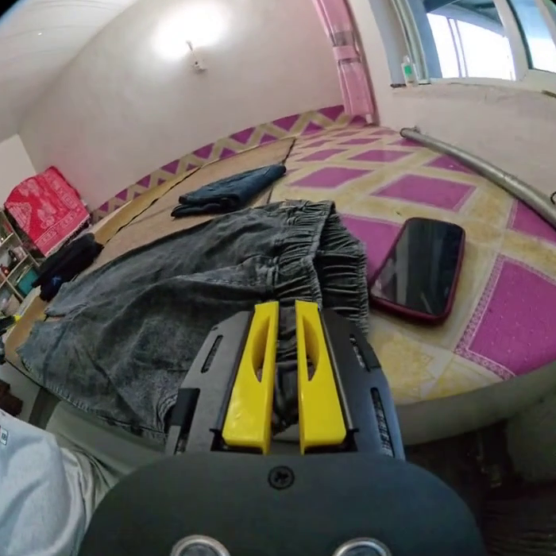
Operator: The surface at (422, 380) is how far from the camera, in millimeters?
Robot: ~195 mm.
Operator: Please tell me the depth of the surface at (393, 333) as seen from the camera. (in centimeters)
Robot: ~24.7 cm.
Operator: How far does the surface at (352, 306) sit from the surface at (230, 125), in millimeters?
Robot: ~2464 mm.
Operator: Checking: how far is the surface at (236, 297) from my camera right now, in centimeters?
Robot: ~32.8 cm.
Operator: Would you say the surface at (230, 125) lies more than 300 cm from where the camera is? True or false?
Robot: False.
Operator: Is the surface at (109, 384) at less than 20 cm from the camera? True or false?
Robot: False.
